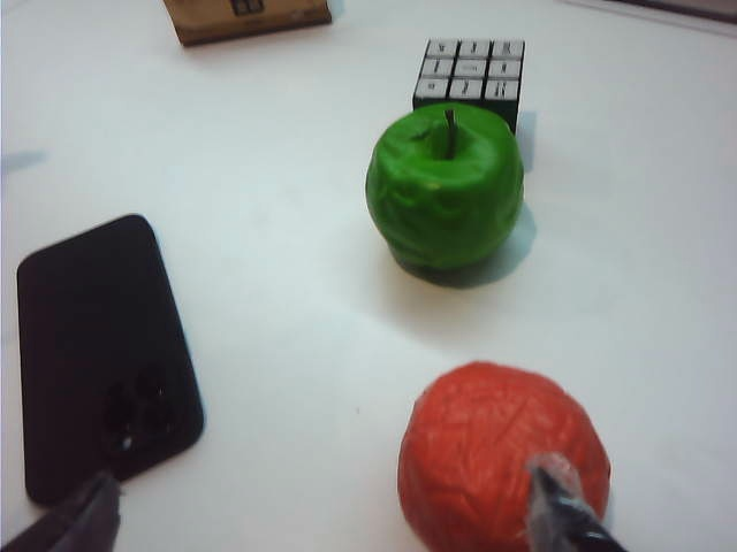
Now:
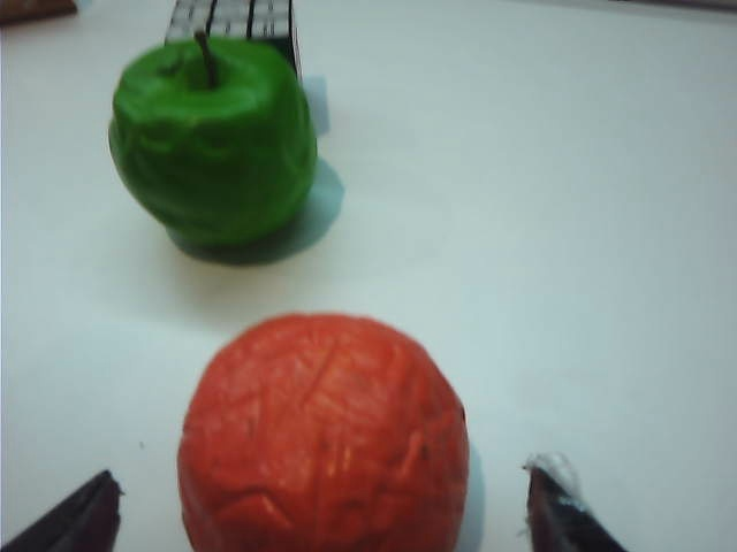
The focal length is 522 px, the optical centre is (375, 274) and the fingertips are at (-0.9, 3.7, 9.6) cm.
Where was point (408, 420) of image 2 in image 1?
[568, 472]
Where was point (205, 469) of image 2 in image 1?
[426, 465]
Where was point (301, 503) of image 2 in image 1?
[486, 508]
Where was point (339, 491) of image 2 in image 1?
[512, 509]
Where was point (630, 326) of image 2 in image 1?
out of view
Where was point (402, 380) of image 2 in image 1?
[569, 442]
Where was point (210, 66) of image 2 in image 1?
[452, 136]
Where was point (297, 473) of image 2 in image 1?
[486, 488]
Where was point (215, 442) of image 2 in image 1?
[434, 449]
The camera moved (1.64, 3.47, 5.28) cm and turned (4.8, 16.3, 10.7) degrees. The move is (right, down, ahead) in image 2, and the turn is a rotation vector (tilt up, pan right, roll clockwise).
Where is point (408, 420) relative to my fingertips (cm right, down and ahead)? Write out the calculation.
Match in image 1: (568, 472)
Lens distortion: small
With the camera's turn undone = (568, 472) rotated by (-4.8, -16.3, -10.7) degrees = (451, 483)
Shift in y = 483 - 420 = 63 px
Pixels from centre = 483 - 274 = 209 px
Depth = (focal length * move down - pixels from centre * move ahead) / shift = (522 * 3.47 - 209 * 5.28) / 63 = (1811.34 - 1103.52) / 63 = 707.82 / 63 = 11.2 cm
Right of the camera = (x - centre x) * depth / focal length = (408 - 375) * 11.2 / 522 = 0.7 cm
Down from the camera = (y - centre y) * depth / focal length = (420 - 274) * 11.2 / 522 = 3.1 cm
Offset = (right, down, depth) - fingertips = (0.7, 3.1, 11.2) - (-0.9, 3.7, 9.6) = (1.6, -0.6, 1.6) cm
Between the fingers? no
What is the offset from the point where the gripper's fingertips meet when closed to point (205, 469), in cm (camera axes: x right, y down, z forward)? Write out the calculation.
Match in image 1: (426, 465)
Lens distortion: small
With the camera's turn undone = (426, 465) rotated by (-4.8, -16.3, -10.7) degrees = (317, 518)
Shift in x = 317 - 205 = 112 px
Pixels from centre = 317 - 375 = -58 px
Depth = (focal length * move right - pixels from centre * move ahead) / shift = (522 * 1.64 - (-58) * 5.28) / 112 = (856.08 - (-306.24)) / 112 = 1162.32 / 112 = 10.4 cm
Right of the camera = (x - centre x) * depth / focal length = (205 - 375) * 10.4 / 522 = -3.4 cm
Down from the camera = (y - centre y) * depth / focal length = (469 - 274) * 10.4 / 522 = 3.9 cm
Offset = (right, down, depth) - fingertips = (-3.4, 3.9, 10.4) - (-0.9, 3.7, 9.6) = (-2.5, 0.2, 0.8) cm
Between the fingers? maybe
